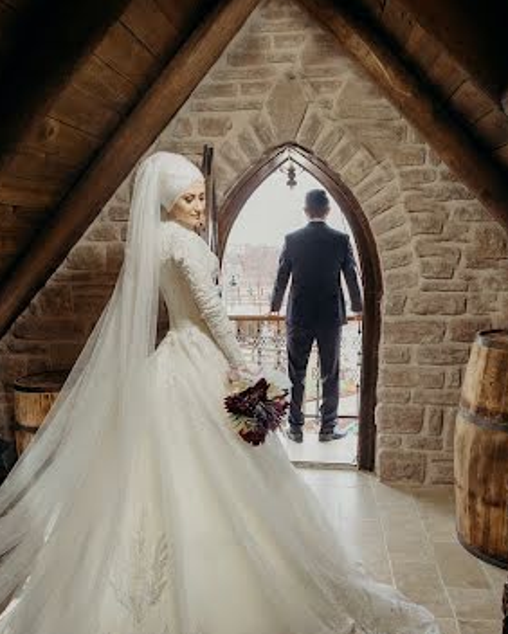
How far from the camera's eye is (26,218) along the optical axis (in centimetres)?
327

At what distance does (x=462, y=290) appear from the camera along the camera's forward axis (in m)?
3.72

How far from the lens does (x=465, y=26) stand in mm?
2186

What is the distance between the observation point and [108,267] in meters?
3.86

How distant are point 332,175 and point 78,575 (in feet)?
9.23

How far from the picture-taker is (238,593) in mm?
1994

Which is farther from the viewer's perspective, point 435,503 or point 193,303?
point 435,503

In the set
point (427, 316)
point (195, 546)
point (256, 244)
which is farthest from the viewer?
point (256, 244)

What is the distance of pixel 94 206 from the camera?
355 cm

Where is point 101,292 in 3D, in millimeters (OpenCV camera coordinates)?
(-973, -144, 3868)

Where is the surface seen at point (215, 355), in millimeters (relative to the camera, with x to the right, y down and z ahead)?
(-157, 161, 2418)

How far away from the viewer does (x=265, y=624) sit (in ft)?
6.41

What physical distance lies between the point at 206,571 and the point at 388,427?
7.00ft

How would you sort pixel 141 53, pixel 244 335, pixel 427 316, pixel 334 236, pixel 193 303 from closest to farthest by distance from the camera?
pixel 193 303 < pixel 141 53 < pixel 427 316 < pixel 334 236 < pixel 244 335

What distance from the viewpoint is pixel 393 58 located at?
330cm

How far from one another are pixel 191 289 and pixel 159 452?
26.6 inches

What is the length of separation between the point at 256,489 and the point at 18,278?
80.9 inches

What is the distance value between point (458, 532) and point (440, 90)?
228 centimetres

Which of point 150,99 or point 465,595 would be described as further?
point 150,99

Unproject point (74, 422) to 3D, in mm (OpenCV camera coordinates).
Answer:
(-714, 422, 2345)

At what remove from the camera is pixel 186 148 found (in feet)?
12.5

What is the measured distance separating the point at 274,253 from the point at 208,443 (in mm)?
8075

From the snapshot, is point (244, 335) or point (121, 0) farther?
point (244, 335)
